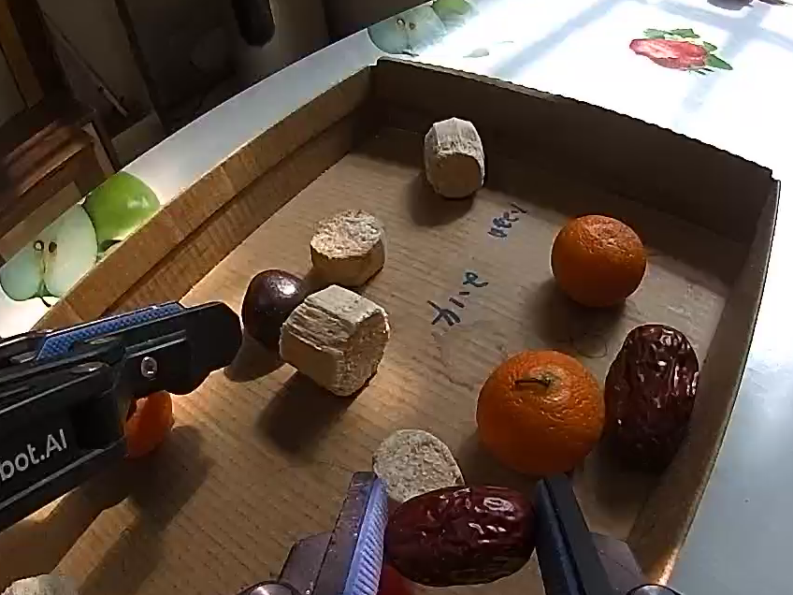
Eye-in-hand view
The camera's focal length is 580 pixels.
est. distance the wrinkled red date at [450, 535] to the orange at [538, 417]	0.047 meters
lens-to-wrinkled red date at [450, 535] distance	0.110 meters
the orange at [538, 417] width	0.033 meters
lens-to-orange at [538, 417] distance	0.147 meters
